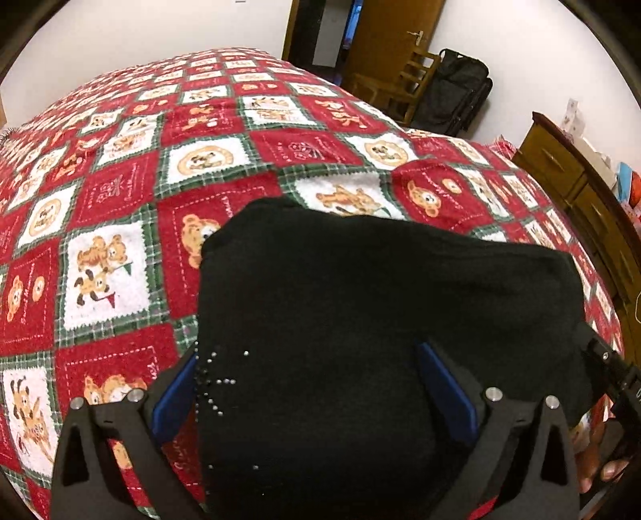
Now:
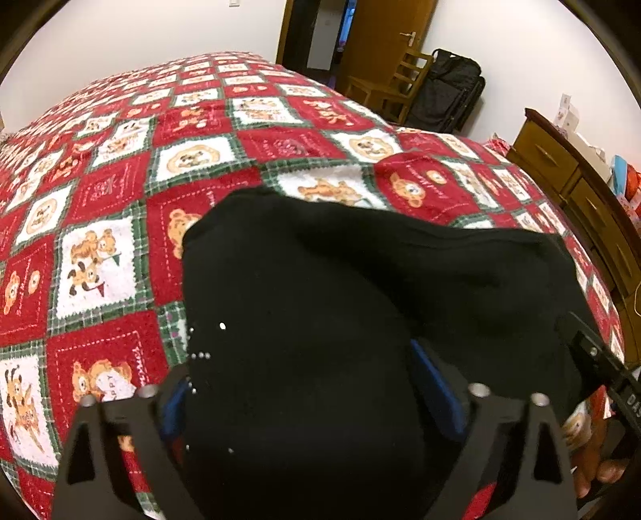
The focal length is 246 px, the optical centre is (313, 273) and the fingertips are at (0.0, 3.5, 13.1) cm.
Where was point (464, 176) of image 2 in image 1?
[477, 184]
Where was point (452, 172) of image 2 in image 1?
[466, 181]
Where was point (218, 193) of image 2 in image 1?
[233, 199]
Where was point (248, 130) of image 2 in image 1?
[261, 131]
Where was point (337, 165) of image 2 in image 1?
[355, 172]
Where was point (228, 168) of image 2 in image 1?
[244, 171]
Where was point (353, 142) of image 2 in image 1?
[367, 146]
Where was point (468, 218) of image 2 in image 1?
[483, 230]
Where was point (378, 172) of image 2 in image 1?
[395, 180]
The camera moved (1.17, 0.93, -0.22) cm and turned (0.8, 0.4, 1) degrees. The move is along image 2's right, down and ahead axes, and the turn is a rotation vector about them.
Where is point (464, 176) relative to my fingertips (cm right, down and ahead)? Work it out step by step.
Match in image 1: (477, 184)
Lens distortion: too large to triangulate
Depth ≈ 23.1 cm
Right of the camera ≈ 17.6 cm
Down from the camera ≈ -11.3 cm
Offset = (right, down, depth) - fingertips = (17.6, -11.3, 23.1) - (0.0, 3.5, 13.1) = (17.6, -14.8, 10.0) cm
Between the fingers? no
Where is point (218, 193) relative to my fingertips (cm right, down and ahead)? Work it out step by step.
Match in image 1: (233, 199)
Lens distortion: too large to triangulate
Depth ≈ 16.4 cm
Right of the camera ≈ -7.0 cm
Down from the camera ≈ -5.8 cm
Offset = (right, down, depth) - fingertips = (-7.0, -5.8, 16.4) - (0.0, 3.5, 13.1) = (-7.0, -9.3, 3.3) cm
Between the fingers? no
